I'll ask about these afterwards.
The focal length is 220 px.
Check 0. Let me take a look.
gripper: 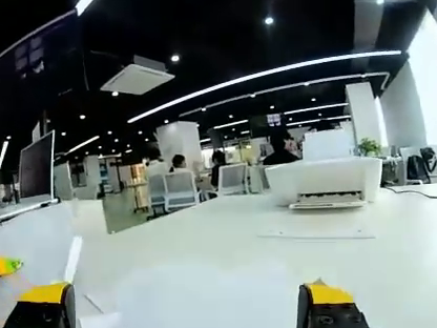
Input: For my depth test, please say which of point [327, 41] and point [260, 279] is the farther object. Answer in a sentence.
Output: The farther one is point [327, 41].
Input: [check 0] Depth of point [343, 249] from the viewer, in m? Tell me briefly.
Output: 0.347 meters or so.
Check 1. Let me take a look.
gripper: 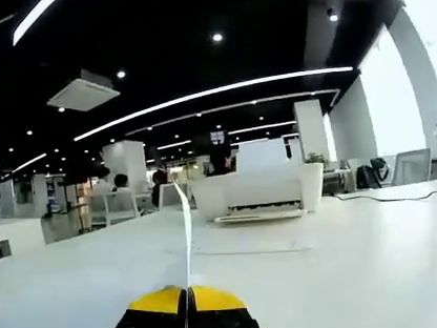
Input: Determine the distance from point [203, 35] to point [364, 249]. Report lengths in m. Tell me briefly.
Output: Approximately 3.220 meters.
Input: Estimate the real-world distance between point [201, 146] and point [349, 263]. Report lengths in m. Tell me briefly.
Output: 3.273 meters or so.
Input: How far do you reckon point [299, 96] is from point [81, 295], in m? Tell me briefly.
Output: approx 5.944 meters
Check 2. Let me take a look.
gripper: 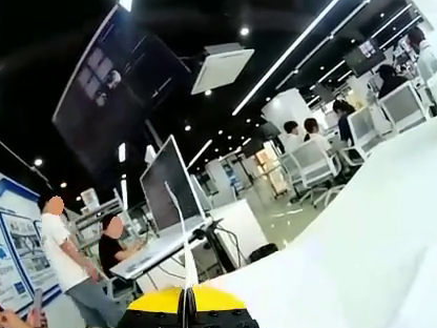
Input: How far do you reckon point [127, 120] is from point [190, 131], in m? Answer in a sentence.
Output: The distance is about 4.644 meters.
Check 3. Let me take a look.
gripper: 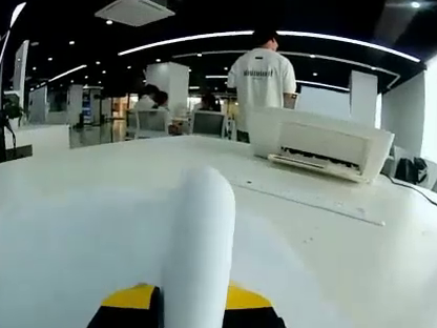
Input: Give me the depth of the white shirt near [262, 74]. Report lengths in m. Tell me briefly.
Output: About 1.621 meters from the camera.
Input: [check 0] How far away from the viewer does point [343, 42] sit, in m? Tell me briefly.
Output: Maybe 3.086 meters.
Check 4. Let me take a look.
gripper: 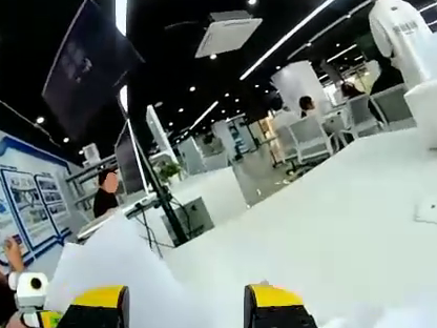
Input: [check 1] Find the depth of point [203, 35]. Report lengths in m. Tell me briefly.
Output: 2.790 meters or so.
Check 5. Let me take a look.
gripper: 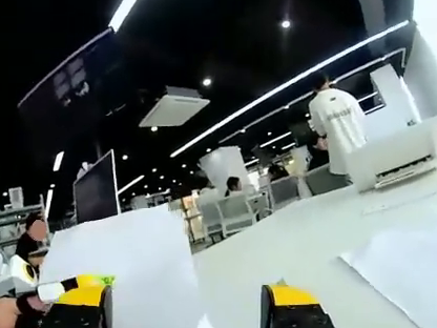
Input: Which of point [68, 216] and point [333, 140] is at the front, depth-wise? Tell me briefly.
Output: point [333, 140]
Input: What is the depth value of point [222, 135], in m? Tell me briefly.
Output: About 5.770 meters.
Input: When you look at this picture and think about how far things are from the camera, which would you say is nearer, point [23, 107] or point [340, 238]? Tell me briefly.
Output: Point [340, 238], it seems.
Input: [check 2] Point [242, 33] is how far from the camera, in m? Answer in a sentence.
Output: I'd say 2.782 meters.
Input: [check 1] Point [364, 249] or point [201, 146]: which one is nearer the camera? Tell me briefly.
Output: Point [364, 249].
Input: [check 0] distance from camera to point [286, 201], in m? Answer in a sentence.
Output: I'd say 0.787 meters.
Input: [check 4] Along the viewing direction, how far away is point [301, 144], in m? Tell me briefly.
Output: 2.684 meters from the camera.
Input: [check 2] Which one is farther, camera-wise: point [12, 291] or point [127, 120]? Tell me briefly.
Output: Farther: point [12, 291]
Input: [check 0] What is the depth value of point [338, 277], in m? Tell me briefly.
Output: About 0.258 meters.
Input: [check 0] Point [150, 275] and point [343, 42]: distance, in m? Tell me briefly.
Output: About 4.380 meters, straight-line.
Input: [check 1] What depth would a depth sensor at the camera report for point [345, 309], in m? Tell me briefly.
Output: Approximately 0.155 meters.
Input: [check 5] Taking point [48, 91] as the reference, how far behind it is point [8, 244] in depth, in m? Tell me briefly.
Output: Something like 2.274 meters.
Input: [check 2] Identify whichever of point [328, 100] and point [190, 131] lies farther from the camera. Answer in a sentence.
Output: I think point [190, 131].
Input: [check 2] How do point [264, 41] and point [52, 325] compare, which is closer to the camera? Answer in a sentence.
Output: That would be point [52, 325].
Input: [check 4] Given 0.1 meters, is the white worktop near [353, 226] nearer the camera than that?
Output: no
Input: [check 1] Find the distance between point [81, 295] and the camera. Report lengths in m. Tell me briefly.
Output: About 0.224 meters from the camera.
